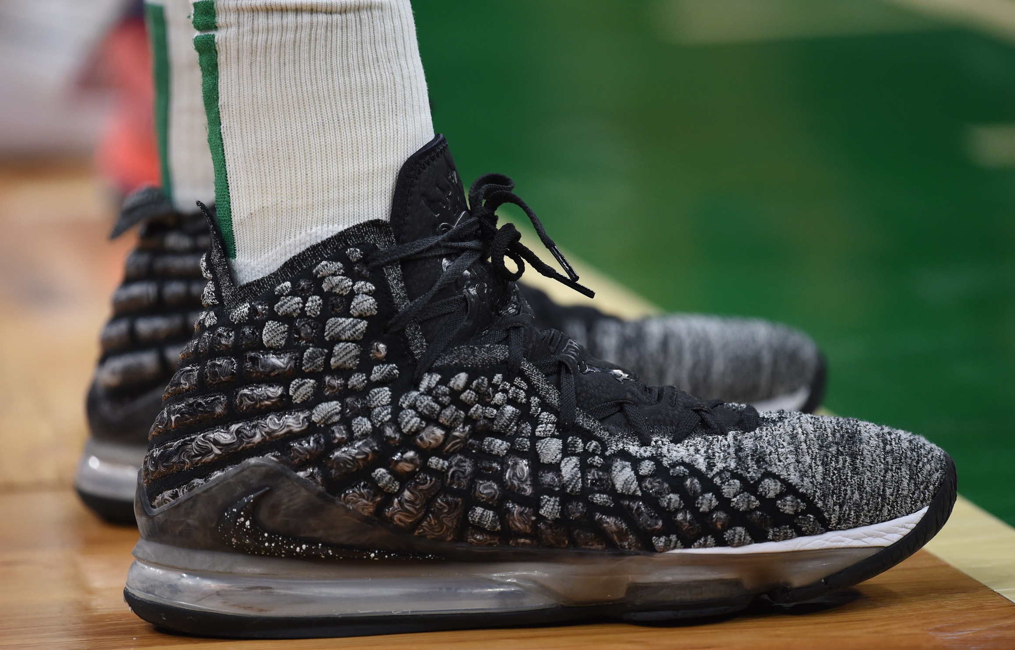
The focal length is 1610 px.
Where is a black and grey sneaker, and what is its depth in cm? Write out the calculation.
Location: (478, 453)
Endpoints: (155, 423), (947, 508)
Apparent span = sqrt((947 - 155)^2 + (508 - 423)^2) = 797 px
True span: about 30.9 cm
Depth = focal length * true span / apparent span = 1610 * 30.9 / 797 = 62.4 cm
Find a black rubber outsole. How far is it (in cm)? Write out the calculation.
Location: (538, 616)
Endpoints: (142, 616), (946, 519)
Apparent span = sqrt((946 - 142)^2 + (616 - 519)^2) = 810 px
True span: about 31.6 cm
Depth = focal length * true span / apparent span = 1610 * 31.6 / 810 = 62.8 cm
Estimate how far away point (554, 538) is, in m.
0.625
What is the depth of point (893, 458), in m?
0.636
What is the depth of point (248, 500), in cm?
62.0
